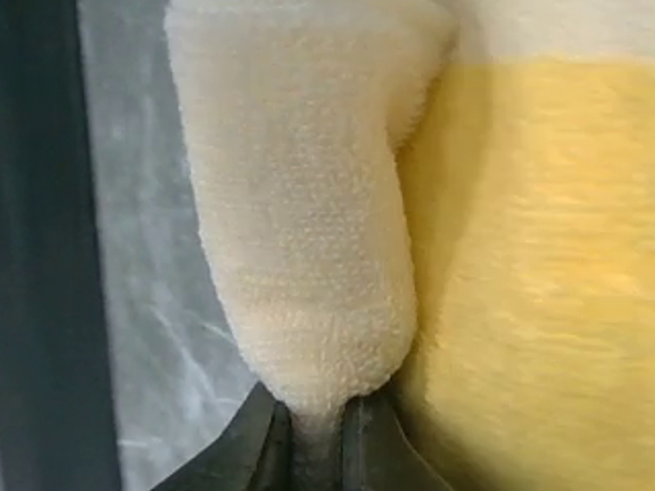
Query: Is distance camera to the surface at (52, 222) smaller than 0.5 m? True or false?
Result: true
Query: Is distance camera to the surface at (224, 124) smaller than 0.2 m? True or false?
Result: true
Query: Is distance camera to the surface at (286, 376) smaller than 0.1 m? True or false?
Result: false
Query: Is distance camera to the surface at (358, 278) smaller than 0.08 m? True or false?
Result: false
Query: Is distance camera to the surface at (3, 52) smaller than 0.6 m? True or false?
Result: true
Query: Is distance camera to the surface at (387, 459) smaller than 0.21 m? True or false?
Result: true
